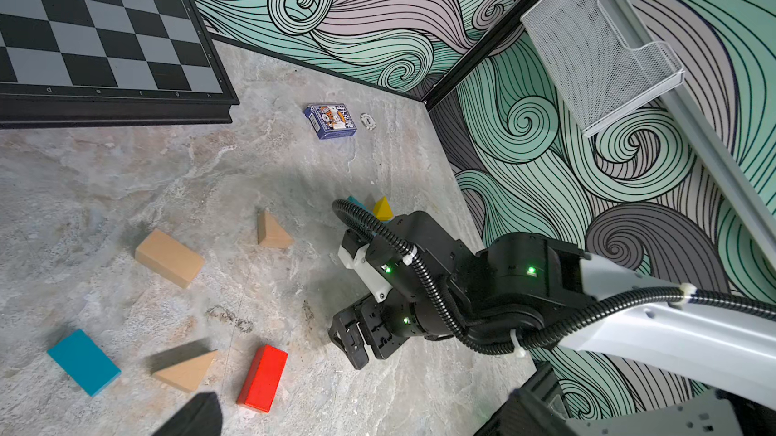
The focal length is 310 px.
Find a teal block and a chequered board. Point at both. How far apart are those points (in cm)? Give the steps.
Teal block: pixel (76, 354), depth ≈ 25.6 cm
Chequered board: pixel (34, 29), depth ≈ 31.6 cm
Difference across the image ≈ 31.0 cm
Depth difference = 31.6 − 25.6 = 6.0 cm
Distance = √(difference across the image² + depth difference²) = √(31.0² + 6.0²) = 31.6 cm
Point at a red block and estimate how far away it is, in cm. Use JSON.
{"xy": [267, 365], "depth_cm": 33.4}
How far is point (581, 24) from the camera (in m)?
0.58
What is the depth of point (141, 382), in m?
0.29
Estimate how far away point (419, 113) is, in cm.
82.2
